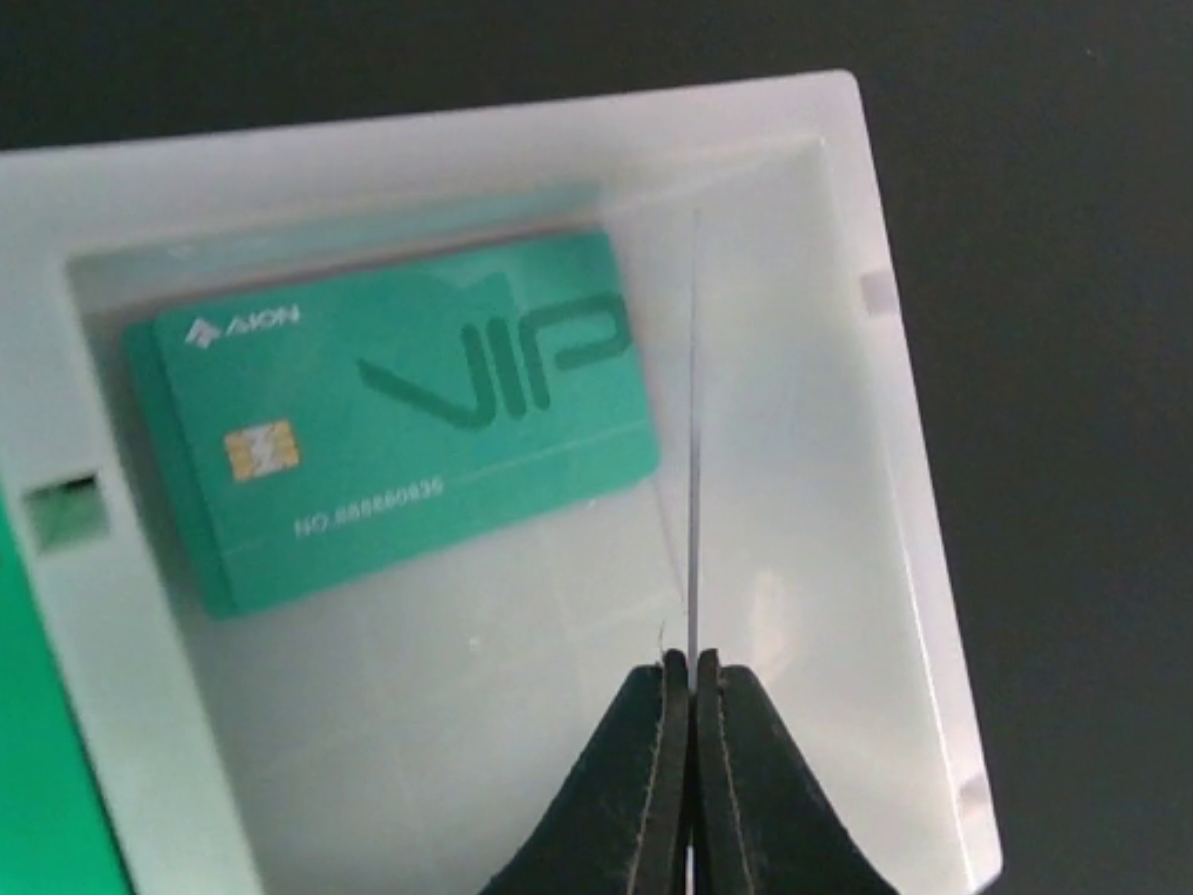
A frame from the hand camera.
Operator: The white tray is how far from the camera? (in mm) Return JSON.
Robot: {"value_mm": 151}
Operator: 90 mm wide hole, the teal card pass or not
Return JSON.
Robot: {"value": true}
Operator: What's the physical length of the teal card? (in mm) Return JSON.
Robot: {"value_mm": 90}
Operator: Estimate the distance that separates the white tray near [872, 433] and the teal card near [391, 412]. (in mm) Return JSON.
Robot: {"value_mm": 88}
